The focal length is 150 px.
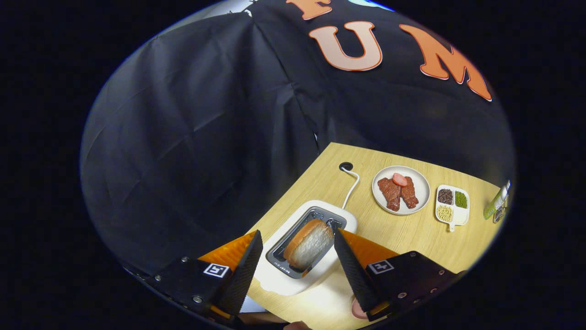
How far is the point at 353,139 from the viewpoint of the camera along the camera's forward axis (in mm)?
838

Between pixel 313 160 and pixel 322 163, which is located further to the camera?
pixel 313 160

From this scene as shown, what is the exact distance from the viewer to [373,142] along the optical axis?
73.0 cm

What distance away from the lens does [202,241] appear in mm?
683

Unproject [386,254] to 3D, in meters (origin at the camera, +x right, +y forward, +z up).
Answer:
(0.063, 0.077, -0.068)

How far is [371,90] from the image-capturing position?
1.686 ft

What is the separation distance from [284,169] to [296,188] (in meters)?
0.438

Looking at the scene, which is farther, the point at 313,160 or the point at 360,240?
the point at 313,160

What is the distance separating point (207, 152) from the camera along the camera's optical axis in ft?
2.048

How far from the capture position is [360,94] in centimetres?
57.7

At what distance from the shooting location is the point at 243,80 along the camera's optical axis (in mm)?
622

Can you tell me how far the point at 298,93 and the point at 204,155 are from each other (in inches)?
25.80

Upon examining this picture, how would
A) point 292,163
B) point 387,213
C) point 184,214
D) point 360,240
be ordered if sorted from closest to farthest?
point 360,240, point 387,213, point 184,214, point 292,163

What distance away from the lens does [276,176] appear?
99.8 cm

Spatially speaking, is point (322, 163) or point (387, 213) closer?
point (387, 213)

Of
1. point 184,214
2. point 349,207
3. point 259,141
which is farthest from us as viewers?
point 259,141

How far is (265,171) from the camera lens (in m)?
0.929

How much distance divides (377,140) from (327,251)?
70.8cm

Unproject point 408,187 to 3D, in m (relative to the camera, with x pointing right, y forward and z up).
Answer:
(0.354, 0.384, -0.061)

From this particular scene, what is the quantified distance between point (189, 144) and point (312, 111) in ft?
2.380

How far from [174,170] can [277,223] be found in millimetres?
536

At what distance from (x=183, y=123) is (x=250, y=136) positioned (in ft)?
1.261

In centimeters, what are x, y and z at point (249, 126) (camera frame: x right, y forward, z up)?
(-26.2, 76.0, 28.1)
